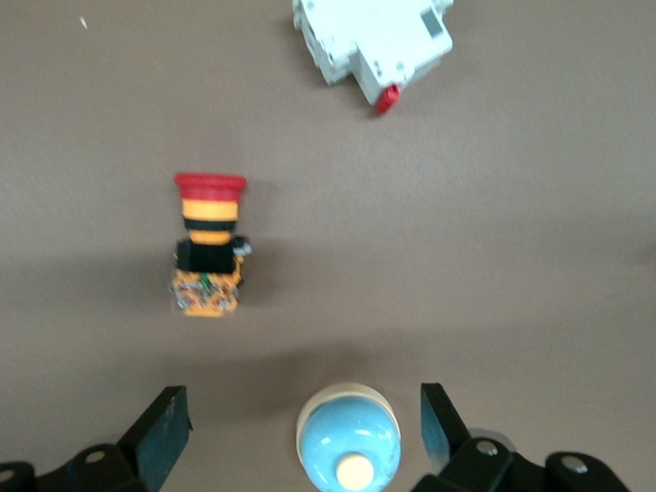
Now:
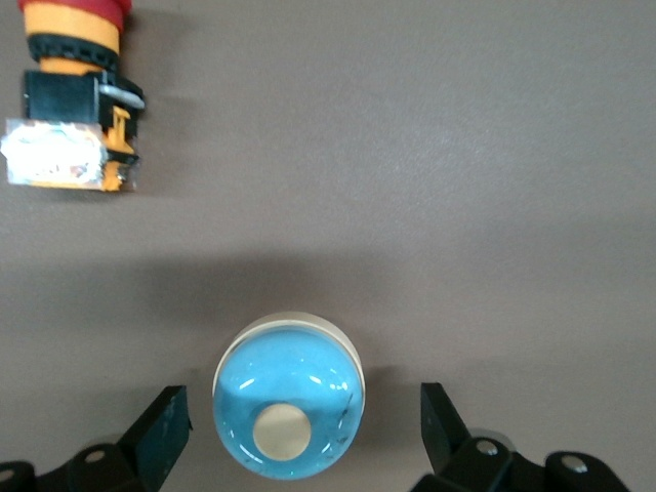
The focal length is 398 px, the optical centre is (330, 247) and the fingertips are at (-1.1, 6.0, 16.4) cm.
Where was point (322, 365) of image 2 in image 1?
[375, 425]
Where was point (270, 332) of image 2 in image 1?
[337, 402]
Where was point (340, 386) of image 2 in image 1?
[386, 437]
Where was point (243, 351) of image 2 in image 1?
[321, 416]
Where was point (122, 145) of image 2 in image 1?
[238, 278]
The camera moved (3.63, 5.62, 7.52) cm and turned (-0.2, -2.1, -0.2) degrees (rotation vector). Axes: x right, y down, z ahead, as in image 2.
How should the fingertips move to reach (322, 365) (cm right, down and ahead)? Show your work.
Match in image 1: (375, 425)
Lens distortion: small
Without the rotation = (375, 425) rotated by (0.2, 2.1, 0.2) degrees = (389, 424)
Shift in x = 389 - 322 = 67 px
Pixels from centre = 389 - 330 = 59 px
Depth = (focal length · move right - pixels from centre · move ahead) / shift = (398 · 3.63 - 59 · 7.52) / 67 = (1444.74 - 443.68) / 67 = 1001.06 / 67 = 14.9 cm
Right of the camera = (x - centre x) · depth / focal length = (322 - 330) · 14.9 / 398 = -0.3 cm
Down from the camera = (y - centre y) · depth / focal length = (365 - 247) · 14.9 / 398 = 4.4 cm
From the fingertips = (right, down, depth) - fingertips = (-0.3, 4.4, 14.9) - (-1.1, 6.0, 16.4) = (0.8, -1.6, -1.5) cm
Between the fingers? maybe
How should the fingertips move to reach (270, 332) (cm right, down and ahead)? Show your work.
Match in image 1: (337, 402)
Lens distortion: small
Without the rotation = (337, 402) rotated by (0.2, 2.1, 0.2) degrees = (351, 401)
Shift in x = 351 - 270 = 81 px
Pixels from centre = 351 - 330 = 21 px
Depth = (focal length · move right - pixels from centre · move ahead) / shift = (398 · 3.63 - 21 · 7.52) / 81 = (1444.74 - 157.92) / 81 = 1286.82 / 81 = 15.9 cm
Right of the camera = (x - centre x) · depth / focal length = (270 - 330) · 15.9 / 398 = -2.4 cm
Down from the camera = (y - centre y) · depth / focal length = (332 - 247) · 15.9 / 398 = 3.4 cm
From the fingertips = (right, down, depth) - fingertips = (-2.4, 3.4, 15.9) - (-1.1, 6.0, 16.4) = (-1.3, -2.6, -0.5) cm
Between the fingers? no
